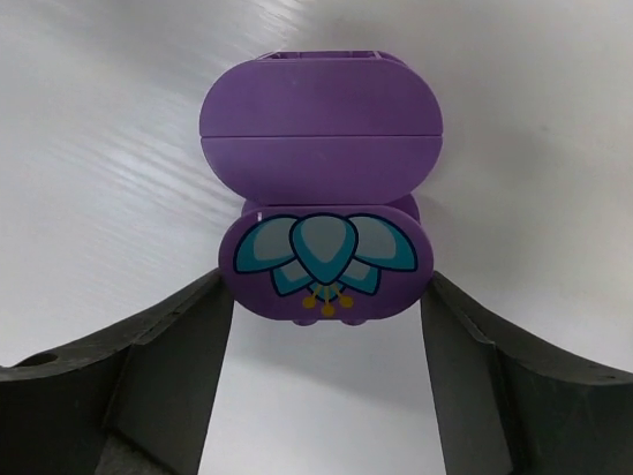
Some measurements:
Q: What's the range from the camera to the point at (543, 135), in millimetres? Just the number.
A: 141
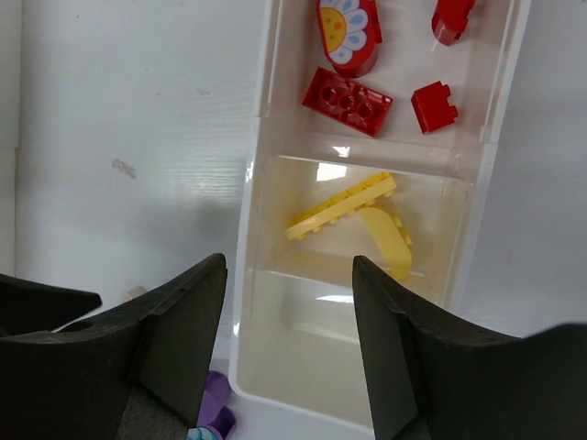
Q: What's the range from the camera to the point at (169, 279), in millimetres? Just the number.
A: 369
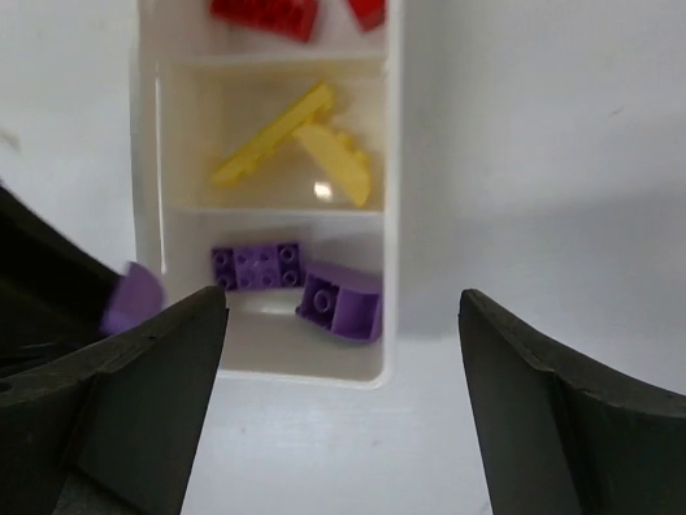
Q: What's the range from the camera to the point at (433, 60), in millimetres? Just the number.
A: 328
